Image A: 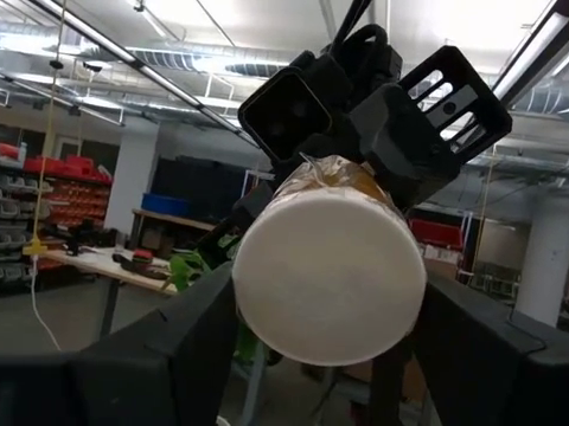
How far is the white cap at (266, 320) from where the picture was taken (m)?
Seen from the camera, the white cap at (266, 320) lies at a depth of 0.10 m.
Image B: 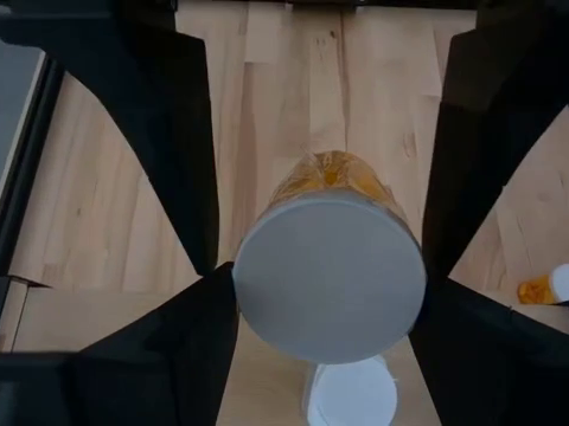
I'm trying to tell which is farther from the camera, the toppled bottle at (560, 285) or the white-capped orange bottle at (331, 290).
Of the toppled bottle at (560, 285) and the white-capped orange bottle at (331, 290), the more remote from the camera is the toppled bottle.
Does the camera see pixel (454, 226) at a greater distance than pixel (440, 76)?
no
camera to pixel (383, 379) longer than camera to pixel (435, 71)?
no
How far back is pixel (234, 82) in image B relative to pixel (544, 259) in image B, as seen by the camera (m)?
The front-to-back separation from pixel (544, 259) in image B back to pixel (234, 82) in image B is 0.08 m.
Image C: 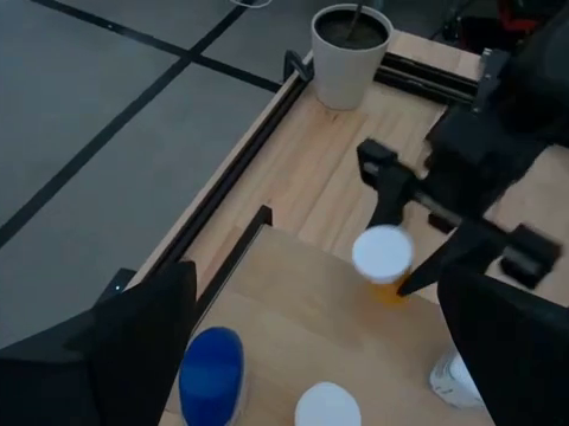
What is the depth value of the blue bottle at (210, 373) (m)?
The z-distance from the camera to the blue bottle at (210, 373) is 0.24 m.
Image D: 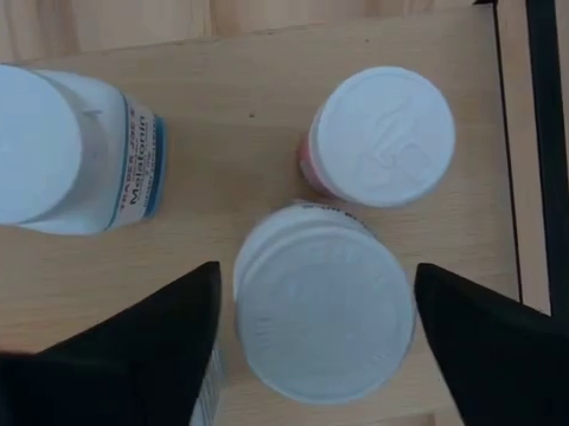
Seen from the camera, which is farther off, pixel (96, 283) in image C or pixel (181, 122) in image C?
Between pixel (96, 283) in image C and pixel (181, 122) in image C, the object deeper in the scene is pixel (181, 122) in image C.
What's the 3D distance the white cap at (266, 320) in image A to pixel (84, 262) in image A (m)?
The actual distance between the white cap at (266, 320) in image A and pixel (84, 262) in image A is close to 2.71 m.
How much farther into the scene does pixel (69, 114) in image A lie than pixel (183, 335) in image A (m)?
The distance from the camera to pixel (69, 114) in image A exceeds that to pixel (183, 335) in image A by 5.37 m.
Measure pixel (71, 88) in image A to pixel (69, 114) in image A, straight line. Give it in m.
From pixel (71, 88) in image A to pixel (69, 114) in image A it is 0.37 m.
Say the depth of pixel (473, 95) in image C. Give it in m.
The camera depth at pixel (473, 95) in image C is 0.74 m.
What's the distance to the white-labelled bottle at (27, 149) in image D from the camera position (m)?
The white-labelled bottle at (27, 149) in image D lies at roughly 0.10 m from the camera.
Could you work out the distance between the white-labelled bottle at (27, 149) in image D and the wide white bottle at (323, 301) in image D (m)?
Straight-line distance, the white-labelled bottle at (27, 149) in image D to the wide white bottle at (323, 301) in image D: 0.09 m.
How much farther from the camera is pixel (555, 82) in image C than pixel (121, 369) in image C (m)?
With pixel (121, 369) in image C set to zero depth, pixel (555, 82) in image C sits at 0.19 m.
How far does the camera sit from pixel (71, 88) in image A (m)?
Relative to the camera, pixel (71, 88) in image A sits at a depth of 5.28 m.
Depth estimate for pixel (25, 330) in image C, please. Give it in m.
The z-distance from the camera to pixel (25, 330) in image C is 1.30 m.
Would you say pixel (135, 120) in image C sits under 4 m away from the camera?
yes
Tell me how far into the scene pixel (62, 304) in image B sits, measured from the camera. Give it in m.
By my estimate, pixel (62, 304) in image B is 0.28 m from the camera.
